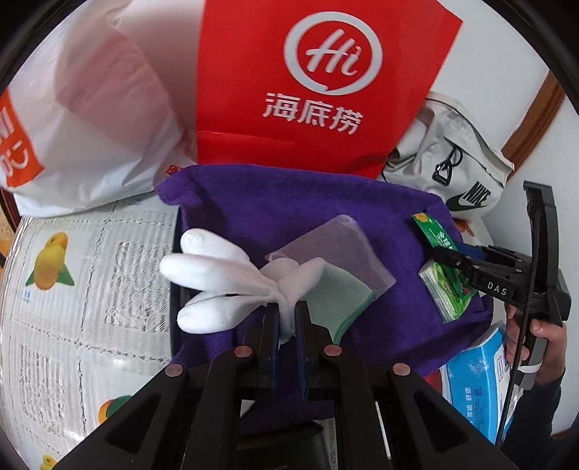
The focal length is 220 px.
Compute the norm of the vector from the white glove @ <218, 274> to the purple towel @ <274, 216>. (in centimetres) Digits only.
10.9
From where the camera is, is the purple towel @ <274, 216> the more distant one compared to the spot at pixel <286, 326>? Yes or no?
Yes.
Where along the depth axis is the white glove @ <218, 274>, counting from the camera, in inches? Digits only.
4.5
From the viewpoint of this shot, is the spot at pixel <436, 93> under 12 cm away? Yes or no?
No.
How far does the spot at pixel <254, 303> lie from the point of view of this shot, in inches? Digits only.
4.5
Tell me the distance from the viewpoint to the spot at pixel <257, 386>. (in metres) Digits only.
0.062
